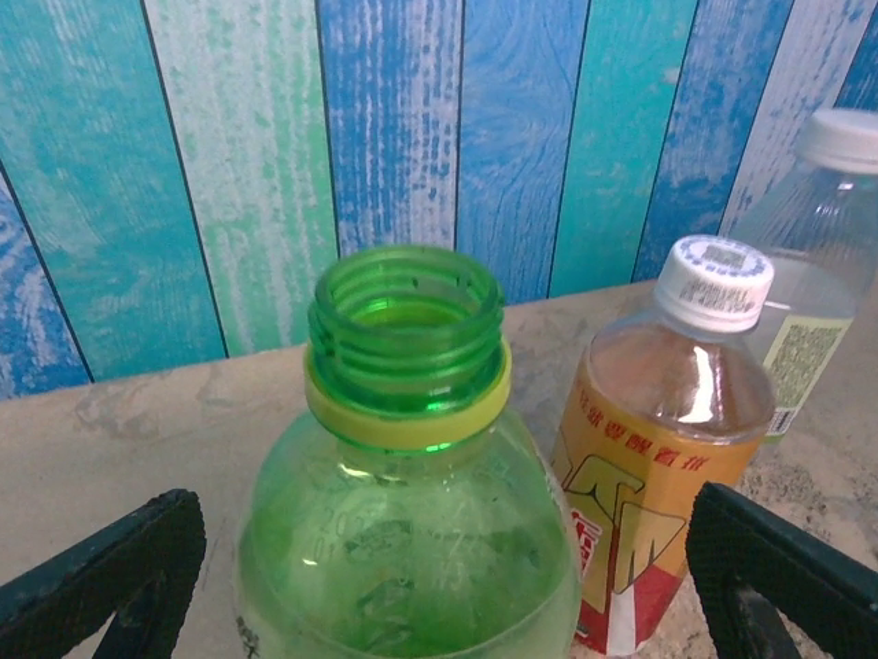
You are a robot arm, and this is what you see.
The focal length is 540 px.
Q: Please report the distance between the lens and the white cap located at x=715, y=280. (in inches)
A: Approx. 5.9in
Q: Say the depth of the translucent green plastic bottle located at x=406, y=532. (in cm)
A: Approx. 7.7cm
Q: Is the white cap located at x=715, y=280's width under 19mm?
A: No
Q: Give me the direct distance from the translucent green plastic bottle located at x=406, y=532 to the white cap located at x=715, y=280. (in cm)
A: Approx. 11.7cm
